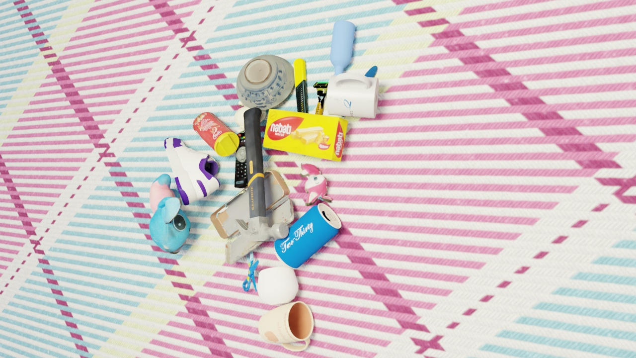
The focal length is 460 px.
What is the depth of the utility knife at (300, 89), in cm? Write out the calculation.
Edges: (299, 58), (302, 112)
Physical size parallel to the image plane ≈ 12.8 cm
Size in pixels = √((302 − 299)² + (112 − 58)²) = 54 px
Distance from the camera = focal length × physical size ÷ size in pixels = 460 × 12.8 ÷ 54 = 109.0 cm
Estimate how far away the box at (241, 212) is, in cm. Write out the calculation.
Edges: (220, 236), (287, 187)
Physical size parallel to the image plane ≈ 19.8 cm
Size in pixels = √((287 − 220)² + (236 − 187)²) = 83 px
Distance from the camera = focal length × physical size ÷ size in pixels = 460 × 19.8 ÷ 83 = 109.7 cm
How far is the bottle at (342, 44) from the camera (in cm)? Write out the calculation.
Edges: (345, 20), (339, 74)
Physical size parallel to the image plane ≈ 12.0 cm
Size in pixels = √((345 − 339)² + (74 − 20)²) = 54 px
Distance from the camera = focal length × physical size ÷ size in pixels = 460 × 12.0 ÷ 54 = 102.2 cm
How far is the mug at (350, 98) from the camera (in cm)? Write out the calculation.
Edges: (324, 98), (378, 98)
Physical size parallel to the image plane ≈ 11.0 cm
Size in pixels = 378 − 324 = 54 px
Distance from the camera = focal length × physical size ÷ size in pixels = 460 × 11.0 ÷ 54 = 93.7 cm
